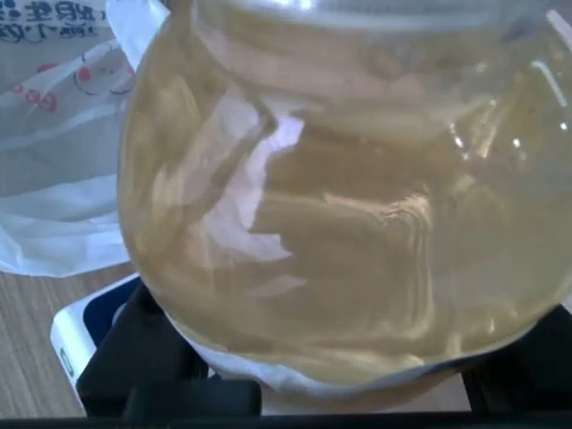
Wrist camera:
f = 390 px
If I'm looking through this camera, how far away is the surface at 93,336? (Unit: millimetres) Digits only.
218

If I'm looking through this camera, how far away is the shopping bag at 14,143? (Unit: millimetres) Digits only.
302

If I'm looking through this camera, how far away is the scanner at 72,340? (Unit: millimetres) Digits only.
219

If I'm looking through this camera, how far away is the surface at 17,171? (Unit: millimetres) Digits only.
292

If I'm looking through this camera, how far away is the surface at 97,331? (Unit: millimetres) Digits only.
219

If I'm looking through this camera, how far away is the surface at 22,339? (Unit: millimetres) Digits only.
248

